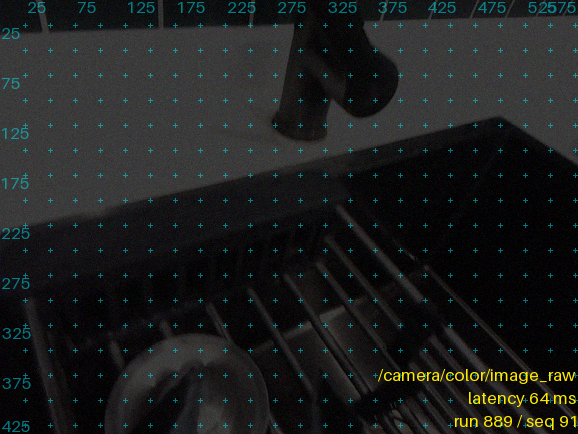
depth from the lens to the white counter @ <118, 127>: 30 cm
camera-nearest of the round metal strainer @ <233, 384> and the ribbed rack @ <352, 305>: the round metal strainer
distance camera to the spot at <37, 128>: 28 cm
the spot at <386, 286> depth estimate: 48 cm
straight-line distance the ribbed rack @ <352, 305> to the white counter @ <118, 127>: 22 cm
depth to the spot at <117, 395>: 22 cm
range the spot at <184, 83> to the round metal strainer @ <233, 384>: 23 cm
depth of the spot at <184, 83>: 34 cm
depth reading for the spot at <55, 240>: 21 cm
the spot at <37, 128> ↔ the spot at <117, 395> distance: 19 cm
